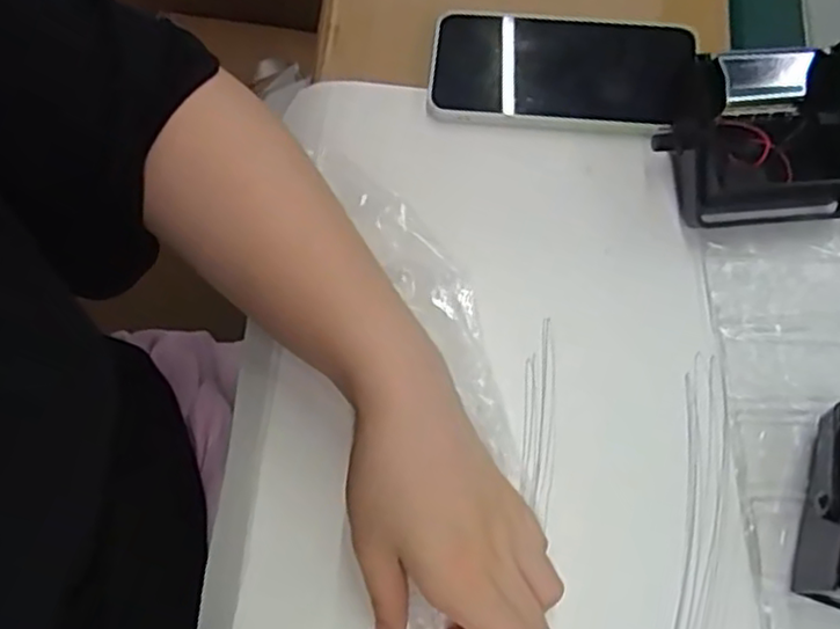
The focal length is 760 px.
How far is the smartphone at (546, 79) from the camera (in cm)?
44.4
